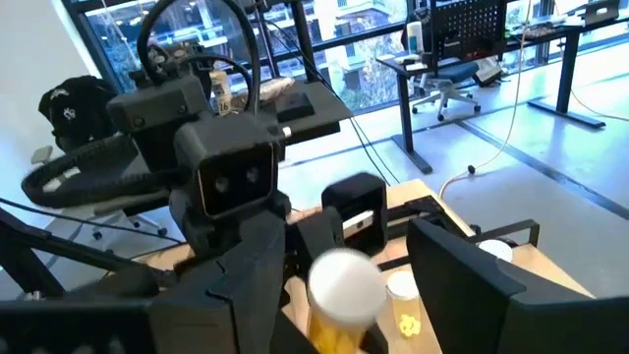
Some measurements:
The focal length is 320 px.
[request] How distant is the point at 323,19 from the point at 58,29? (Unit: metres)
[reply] about 2.434 metres
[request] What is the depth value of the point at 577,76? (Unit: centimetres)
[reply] about 326.1 centimetres
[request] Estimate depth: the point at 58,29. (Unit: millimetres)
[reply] about 2721 millimetres
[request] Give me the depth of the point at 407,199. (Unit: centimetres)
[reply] about 72.2 centimetres
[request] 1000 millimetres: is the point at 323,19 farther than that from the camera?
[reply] yes
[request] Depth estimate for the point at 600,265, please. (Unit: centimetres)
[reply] about 141.5 centimetres
